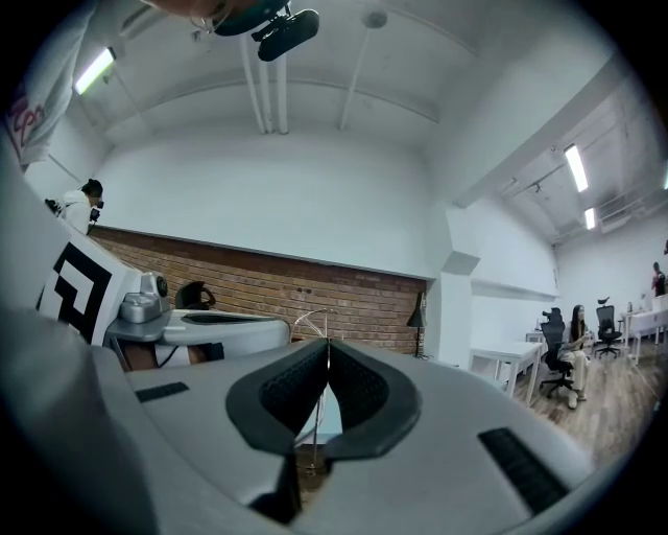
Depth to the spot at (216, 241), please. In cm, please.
approx. 102.8cm
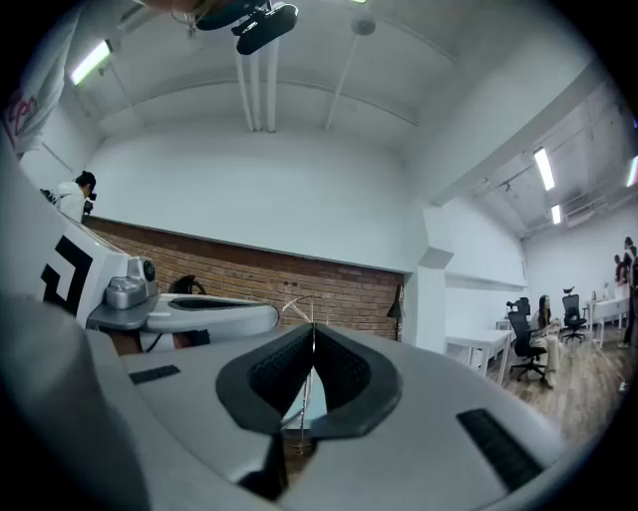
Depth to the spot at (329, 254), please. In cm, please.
approx. 116.5cm
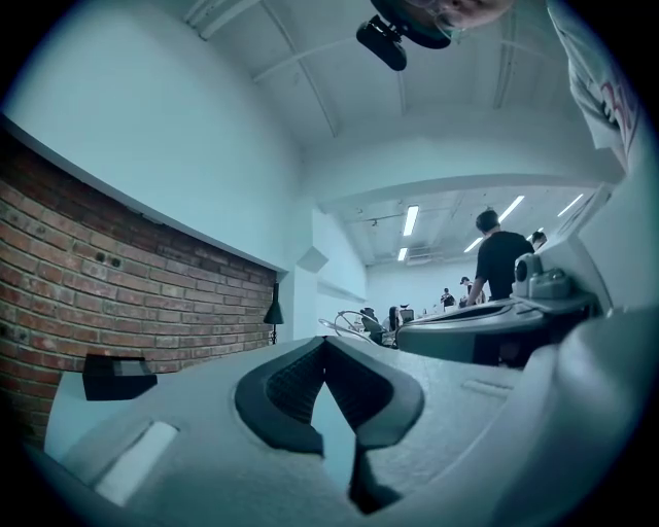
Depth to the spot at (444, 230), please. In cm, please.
approx. 383.2cm
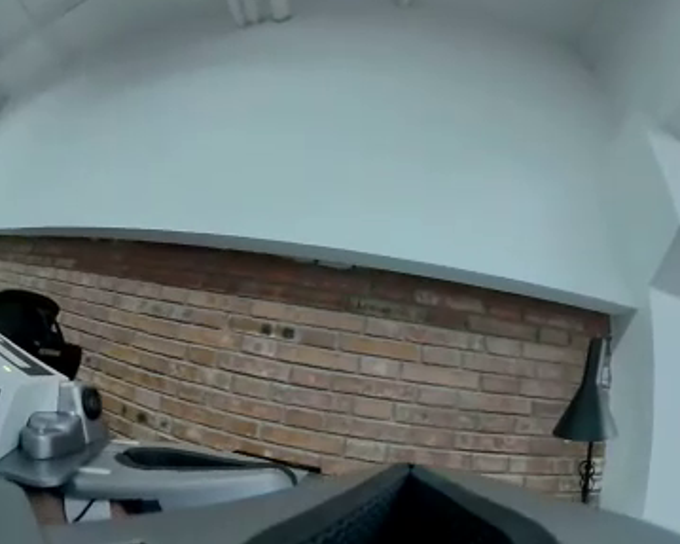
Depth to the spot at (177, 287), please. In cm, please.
approx. 97.7cm
